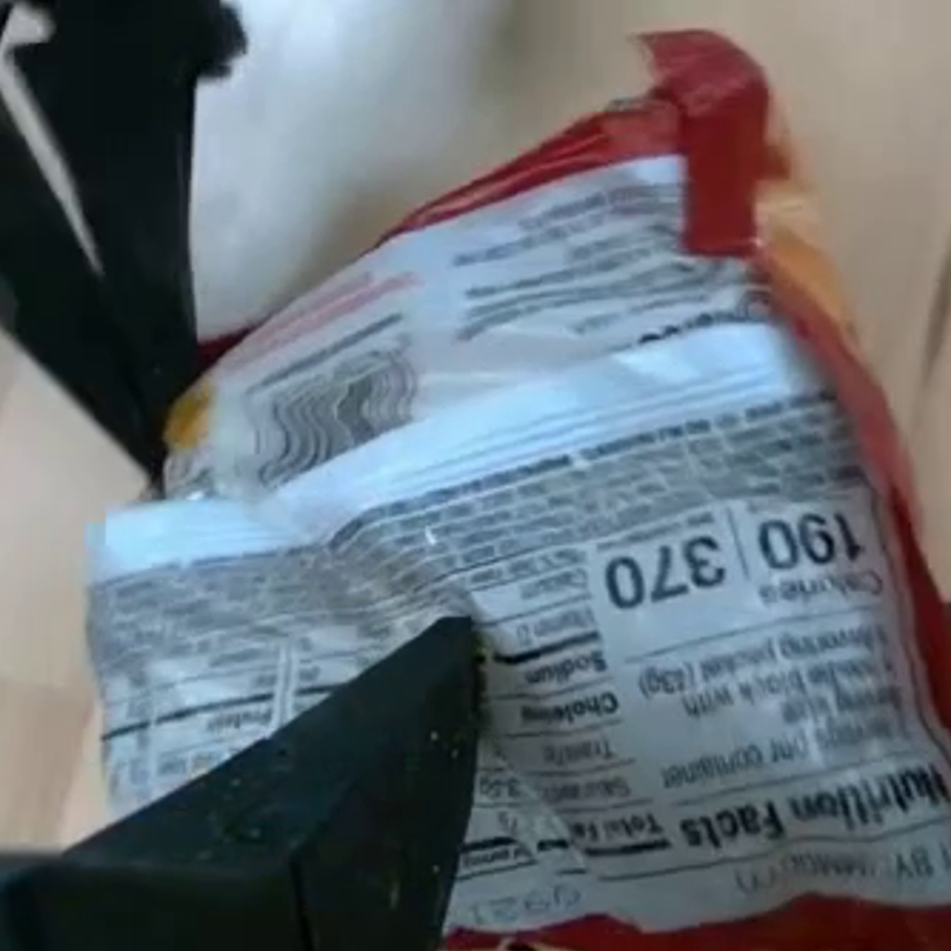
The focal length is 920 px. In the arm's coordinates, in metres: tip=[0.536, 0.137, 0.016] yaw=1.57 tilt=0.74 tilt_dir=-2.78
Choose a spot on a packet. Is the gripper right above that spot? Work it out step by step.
Packet: at (549, 626)
Going straight down, the gripper lands at: (699, 669)
Gap right in the image ≈ -0.013 m
Gap up in the image ≈ 0.003 m
Image right, in the arm's axes = (cos(yaw), sin(yaw)) = (cos(1.57), sin(1.57)) = (0.001, 1.000)
Image up, in the arm's axes = (-sin(yaw), cos(yaw)) = (-1.000, 0.001)
Move = gap right · image right + gap up · image up = -0.013 · (0.001, 1.000) + 0.003 · (-1.000, 0.001) = (-0.003, -0.013) m
Goal = tip + move = (0.536, 0.137) + (-0.003, -0.013) = (0.533, 0.124) m
Length of the move = √((-0.003)² + (-0.013)²) = 0.013 m
Lined up (within 0.02 m)? 0.013 < 0.02, so yes
